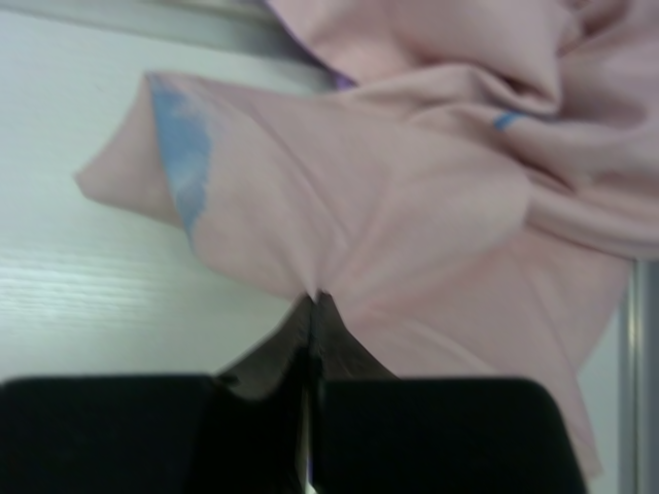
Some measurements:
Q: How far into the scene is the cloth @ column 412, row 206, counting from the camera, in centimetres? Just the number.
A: 20
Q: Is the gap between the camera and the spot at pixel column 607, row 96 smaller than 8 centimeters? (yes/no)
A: no
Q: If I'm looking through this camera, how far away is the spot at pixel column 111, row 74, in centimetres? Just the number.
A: 23
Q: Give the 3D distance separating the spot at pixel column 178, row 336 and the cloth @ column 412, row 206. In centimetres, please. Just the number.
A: 14
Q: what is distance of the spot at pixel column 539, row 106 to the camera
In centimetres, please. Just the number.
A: 21
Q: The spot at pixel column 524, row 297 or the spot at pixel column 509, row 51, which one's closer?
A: spot at pixel column 509, row 51
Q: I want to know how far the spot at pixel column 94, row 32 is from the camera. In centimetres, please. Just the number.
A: 23
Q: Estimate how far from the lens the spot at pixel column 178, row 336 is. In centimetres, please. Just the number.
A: 22
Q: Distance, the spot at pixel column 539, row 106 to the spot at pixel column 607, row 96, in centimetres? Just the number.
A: 3
